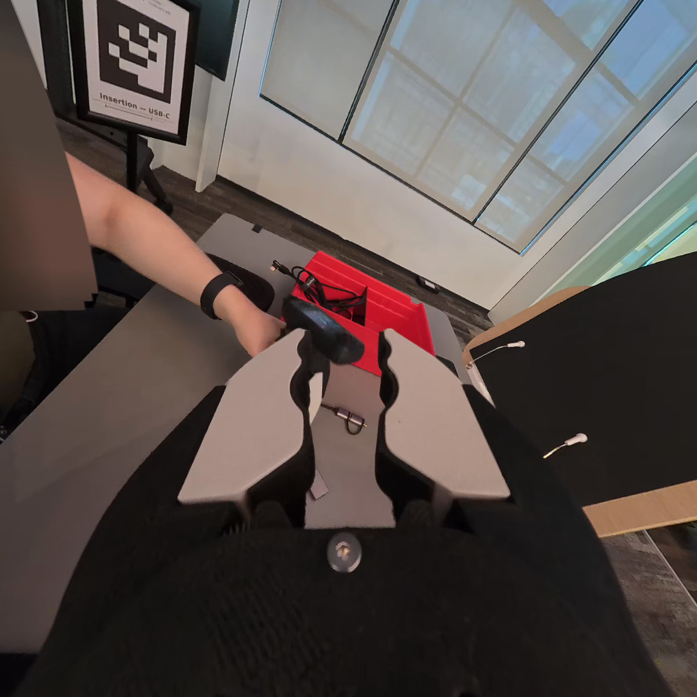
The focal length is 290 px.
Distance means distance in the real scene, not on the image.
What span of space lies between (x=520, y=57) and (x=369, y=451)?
325.6 centimetres

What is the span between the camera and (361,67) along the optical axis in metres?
2.266

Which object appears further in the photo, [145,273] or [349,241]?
[349,241]

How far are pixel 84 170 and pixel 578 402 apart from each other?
677 millimetres

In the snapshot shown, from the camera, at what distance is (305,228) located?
286.4cm

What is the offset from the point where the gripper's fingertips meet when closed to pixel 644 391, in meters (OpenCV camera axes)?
(0.358, 0.058, 0.207)

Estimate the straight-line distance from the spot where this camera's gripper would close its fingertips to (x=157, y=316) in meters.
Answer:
0.436

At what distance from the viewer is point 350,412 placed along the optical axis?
1.635 feet

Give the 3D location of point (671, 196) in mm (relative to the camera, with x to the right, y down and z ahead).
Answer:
(2878, -1349, 2603)

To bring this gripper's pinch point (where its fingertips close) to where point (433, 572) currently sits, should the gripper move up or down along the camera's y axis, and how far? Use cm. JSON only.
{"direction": "down", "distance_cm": 4.3}

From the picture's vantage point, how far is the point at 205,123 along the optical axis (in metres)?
2.089

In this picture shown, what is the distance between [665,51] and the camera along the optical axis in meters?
2.230

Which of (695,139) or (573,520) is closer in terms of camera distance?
(573,520)

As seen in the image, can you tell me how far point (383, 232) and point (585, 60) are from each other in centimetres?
194.6

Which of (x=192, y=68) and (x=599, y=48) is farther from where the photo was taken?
(x=599, y=48)

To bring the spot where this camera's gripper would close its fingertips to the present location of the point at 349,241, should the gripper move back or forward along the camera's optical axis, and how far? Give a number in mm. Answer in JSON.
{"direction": "forward", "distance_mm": 2994}

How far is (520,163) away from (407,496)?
3.538 meters

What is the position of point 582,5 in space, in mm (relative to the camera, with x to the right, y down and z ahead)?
(1660, -2432, 2074)

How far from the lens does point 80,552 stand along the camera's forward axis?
254 millimetres

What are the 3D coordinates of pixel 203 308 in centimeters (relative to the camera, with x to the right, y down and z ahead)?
(-18.7, -5.2, 37.7)

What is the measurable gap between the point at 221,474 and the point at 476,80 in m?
3.301

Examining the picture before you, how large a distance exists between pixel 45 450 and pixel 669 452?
2.091 feet

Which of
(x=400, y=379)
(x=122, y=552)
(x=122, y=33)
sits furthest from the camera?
(x=122, y=33)

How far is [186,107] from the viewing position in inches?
31.85

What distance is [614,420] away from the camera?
1.161 ft

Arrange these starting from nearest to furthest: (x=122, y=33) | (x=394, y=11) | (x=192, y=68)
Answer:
(x=122, y=33) < (x=192, y=68) < (x=394, y=11)

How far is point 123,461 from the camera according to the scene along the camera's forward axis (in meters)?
0.312
